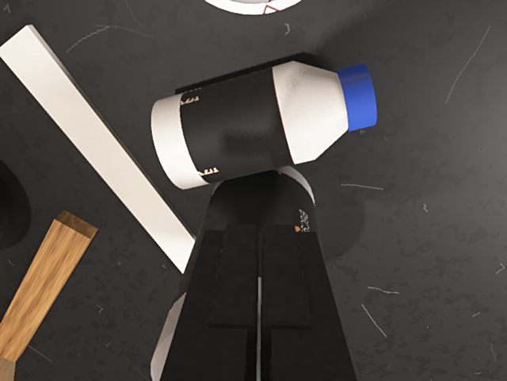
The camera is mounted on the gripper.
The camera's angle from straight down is 29 degrees.
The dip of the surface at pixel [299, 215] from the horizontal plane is 90 degrees.
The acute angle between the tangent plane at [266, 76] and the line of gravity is 21 degrees.
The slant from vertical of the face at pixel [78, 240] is 90 degrees.
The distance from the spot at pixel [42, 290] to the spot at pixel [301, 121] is 24.6 cm.
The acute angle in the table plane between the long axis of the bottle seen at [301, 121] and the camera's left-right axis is 16 degrees.
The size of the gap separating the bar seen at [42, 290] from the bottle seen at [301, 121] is 9.6 cm.
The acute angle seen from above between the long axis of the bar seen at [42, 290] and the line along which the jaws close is 54 degrees.
